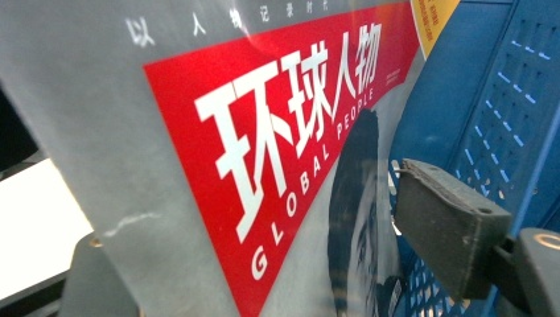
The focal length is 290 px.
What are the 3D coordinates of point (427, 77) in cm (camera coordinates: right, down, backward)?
(11.0, -6.0, -21.2)

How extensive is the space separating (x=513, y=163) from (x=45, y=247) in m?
0.42

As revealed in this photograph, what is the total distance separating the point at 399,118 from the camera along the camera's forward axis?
0.750ft

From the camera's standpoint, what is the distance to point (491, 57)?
0.19 metres

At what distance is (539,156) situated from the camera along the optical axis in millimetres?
123

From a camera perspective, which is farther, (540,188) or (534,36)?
(540,188)

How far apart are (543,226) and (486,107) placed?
124mm

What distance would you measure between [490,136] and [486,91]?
39 millimetres

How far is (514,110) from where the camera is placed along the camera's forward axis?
0.506 ft

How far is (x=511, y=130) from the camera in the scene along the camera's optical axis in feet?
0.50

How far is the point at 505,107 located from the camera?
0.540ft

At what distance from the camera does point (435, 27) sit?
187mm

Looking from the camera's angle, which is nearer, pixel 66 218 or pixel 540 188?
pixel 540 188

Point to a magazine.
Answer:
(218, 164)

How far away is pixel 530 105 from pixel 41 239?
0.45 meters

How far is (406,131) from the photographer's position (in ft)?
0.77

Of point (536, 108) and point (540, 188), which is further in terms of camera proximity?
point (540, 188)

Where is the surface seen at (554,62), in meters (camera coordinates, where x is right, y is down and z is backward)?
(0.126, -0.044, -0.131)
